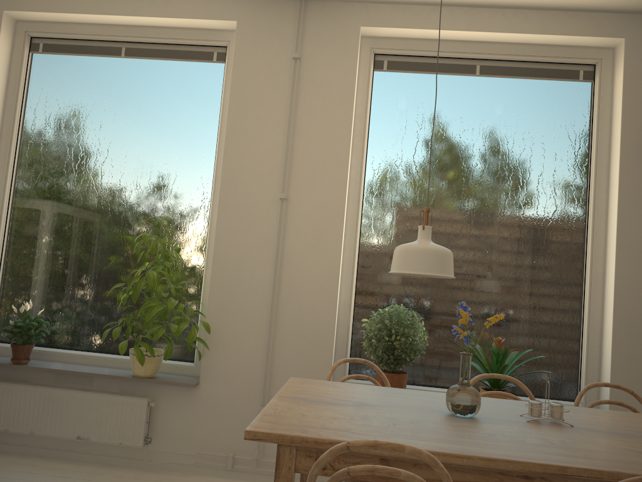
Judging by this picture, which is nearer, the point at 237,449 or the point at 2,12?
the point at 237,449

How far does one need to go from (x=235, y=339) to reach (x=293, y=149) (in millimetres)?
1189

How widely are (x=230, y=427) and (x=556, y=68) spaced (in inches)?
116

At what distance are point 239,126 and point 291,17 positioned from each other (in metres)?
0.75

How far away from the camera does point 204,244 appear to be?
11.6 ft

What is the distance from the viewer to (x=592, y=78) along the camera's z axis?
3.43m

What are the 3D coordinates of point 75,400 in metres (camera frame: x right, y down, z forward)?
(-1.43, 0.95, 3.24)

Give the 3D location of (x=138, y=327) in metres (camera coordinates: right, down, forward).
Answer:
(-1.16, 0.58, 3.53)

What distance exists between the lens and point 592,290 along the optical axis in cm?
328

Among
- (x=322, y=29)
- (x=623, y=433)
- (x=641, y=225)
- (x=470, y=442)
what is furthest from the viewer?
(x=322, y=29)

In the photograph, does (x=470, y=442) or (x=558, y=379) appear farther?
(x=558, y=379)

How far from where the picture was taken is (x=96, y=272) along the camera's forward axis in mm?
3586

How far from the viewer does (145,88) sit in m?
3.67

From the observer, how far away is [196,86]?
12.0 feet

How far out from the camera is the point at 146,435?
3.23 meters

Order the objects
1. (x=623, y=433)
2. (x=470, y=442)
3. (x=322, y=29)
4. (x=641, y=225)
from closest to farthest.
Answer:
(x=470, y=442) → (x=623, y=433) → (x=641, y=225) → (x=322, y=29)

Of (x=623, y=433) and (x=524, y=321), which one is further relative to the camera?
(x=524, y=321)

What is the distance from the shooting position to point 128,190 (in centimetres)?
362

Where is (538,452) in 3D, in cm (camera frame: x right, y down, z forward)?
(60, 59, 153)

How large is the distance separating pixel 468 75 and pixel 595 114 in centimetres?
81

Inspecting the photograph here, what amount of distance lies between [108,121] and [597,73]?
3.12 meters

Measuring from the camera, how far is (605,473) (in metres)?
1.41

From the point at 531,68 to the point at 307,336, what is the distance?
2.16m
